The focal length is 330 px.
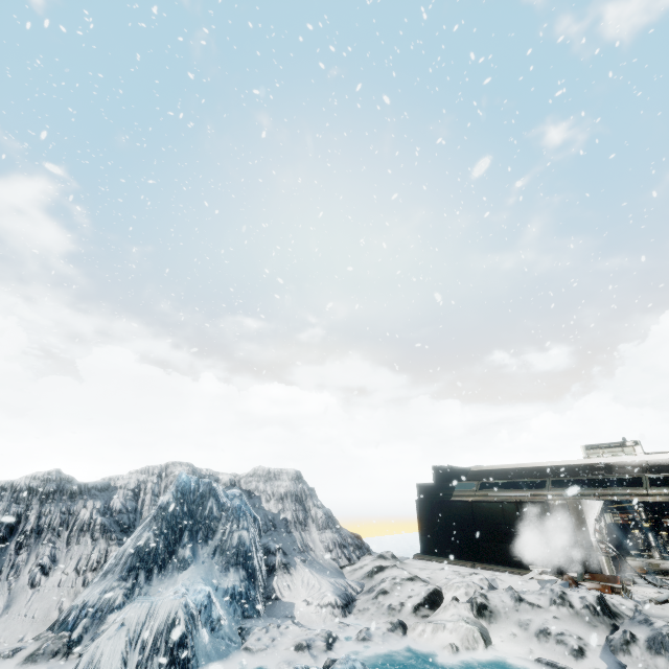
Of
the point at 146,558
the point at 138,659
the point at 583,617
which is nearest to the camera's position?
the point at 138,659

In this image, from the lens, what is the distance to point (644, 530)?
17266 mm

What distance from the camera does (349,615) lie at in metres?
12.6

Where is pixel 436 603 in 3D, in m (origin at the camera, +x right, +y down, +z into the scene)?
(3.70, 9.78, 12.16)

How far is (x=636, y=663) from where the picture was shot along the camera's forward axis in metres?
8.46

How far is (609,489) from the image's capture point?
14.0 m

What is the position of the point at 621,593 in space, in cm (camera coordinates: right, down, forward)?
(967, 872, 1127)

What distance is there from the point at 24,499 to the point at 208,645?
11.1 m

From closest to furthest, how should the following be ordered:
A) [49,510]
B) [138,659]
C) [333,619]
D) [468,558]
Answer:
1. [138,659]
2. [333,619]
3. [49,510]
4. [468,558]

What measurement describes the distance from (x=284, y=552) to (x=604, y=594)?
1259 cm

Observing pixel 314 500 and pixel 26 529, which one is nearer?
pixel 26 529

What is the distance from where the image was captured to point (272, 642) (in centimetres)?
1010

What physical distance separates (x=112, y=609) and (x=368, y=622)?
859 centimetres

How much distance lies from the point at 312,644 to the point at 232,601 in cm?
368

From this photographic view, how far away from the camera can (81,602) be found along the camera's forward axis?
11445 millimetres

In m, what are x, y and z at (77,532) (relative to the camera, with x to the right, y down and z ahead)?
(-11.14, 8.60, 14.52)

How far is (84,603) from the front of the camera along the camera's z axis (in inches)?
431

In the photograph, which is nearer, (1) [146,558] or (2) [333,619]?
(2) [333,619]

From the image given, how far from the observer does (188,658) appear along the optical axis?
28.7 ft

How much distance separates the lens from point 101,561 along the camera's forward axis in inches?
548

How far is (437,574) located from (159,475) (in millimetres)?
15789

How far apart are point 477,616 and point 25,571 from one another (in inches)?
650

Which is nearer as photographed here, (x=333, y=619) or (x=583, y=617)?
(x=583, y=617)
